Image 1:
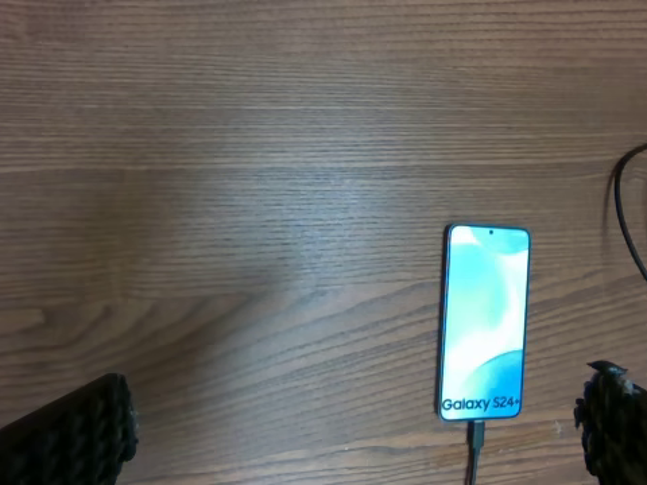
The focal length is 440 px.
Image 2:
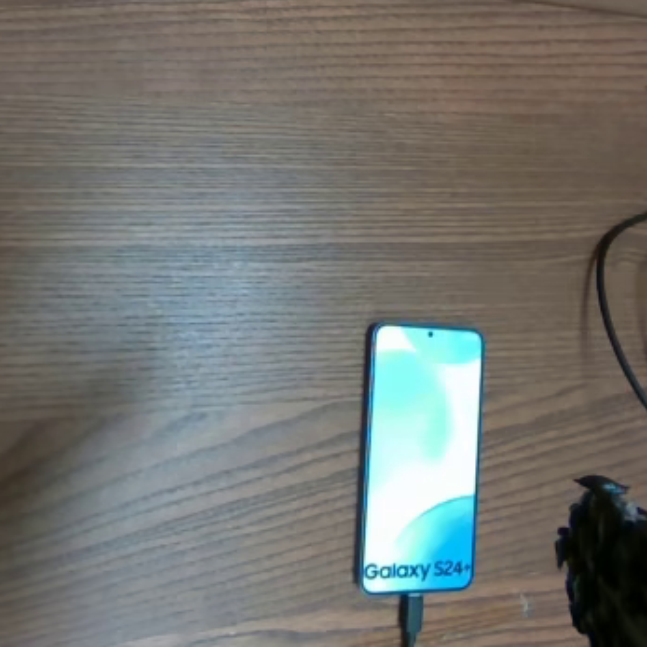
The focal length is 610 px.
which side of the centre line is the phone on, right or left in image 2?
right
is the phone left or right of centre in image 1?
right
